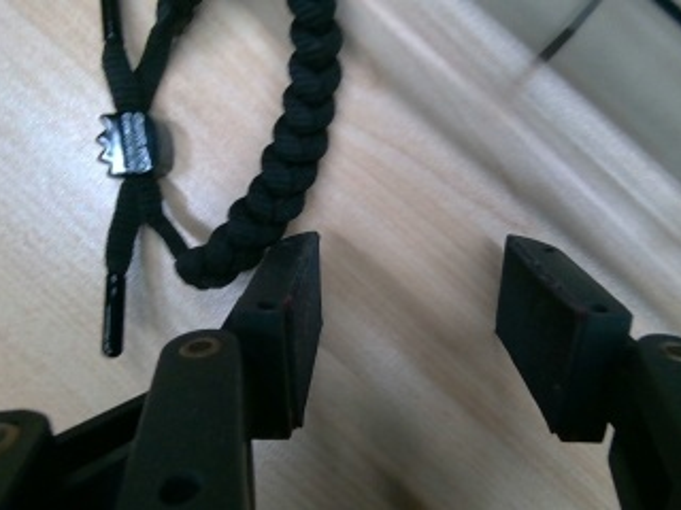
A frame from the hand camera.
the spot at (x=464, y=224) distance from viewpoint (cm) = 11
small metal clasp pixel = (x=133, y=145)
